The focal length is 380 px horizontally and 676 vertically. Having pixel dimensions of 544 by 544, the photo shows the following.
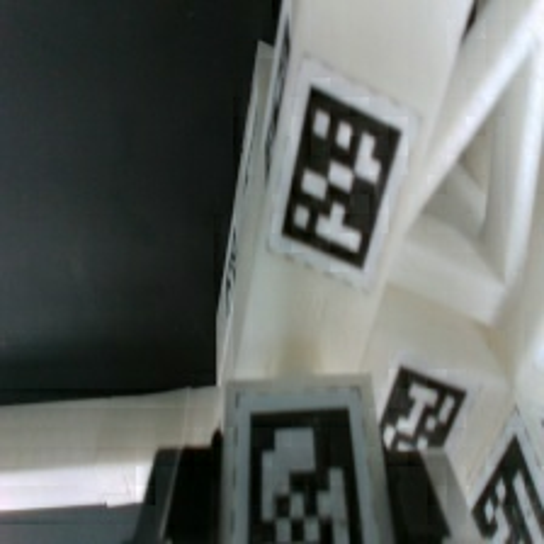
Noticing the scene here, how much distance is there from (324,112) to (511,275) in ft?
0.192

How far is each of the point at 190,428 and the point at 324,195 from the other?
165 millimetres

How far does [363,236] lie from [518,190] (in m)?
0.040

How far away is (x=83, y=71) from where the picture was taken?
0.175 m

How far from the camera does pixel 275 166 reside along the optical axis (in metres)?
0.084

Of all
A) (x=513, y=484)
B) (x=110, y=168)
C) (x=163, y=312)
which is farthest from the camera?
(x=163, y=312)

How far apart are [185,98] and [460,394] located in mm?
135

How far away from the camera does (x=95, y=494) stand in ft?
0.746

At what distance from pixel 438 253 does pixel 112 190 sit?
158mm

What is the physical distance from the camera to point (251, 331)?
0.100 meters

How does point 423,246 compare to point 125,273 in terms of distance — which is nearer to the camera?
point 423,246

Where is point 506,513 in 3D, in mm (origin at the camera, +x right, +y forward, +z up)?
(65, 108, -39)

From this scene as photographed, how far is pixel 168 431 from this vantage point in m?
0.227

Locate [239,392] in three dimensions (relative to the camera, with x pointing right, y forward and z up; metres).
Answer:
(-0.007, 0.077, -0.014)

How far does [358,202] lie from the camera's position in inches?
3.44

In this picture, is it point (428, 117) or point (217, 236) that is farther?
point (217, 236)

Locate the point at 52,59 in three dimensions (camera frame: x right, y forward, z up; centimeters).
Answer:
(-10.1, 17.3, 5.3)

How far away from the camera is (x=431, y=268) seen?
0.106 metres

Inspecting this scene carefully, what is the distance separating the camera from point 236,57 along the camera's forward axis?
6.85 inches

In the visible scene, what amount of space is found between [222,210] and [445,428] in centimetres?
12.4

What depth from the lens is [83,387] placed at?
0.793 feet

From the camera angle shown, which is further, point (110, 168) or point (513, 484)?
point (110, 168)

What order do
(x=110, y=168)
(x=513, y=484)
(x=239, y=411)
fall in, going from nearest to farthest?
1. (x=239, y=411)
2. (x=513, y=484)
3. (x=110, y=168)
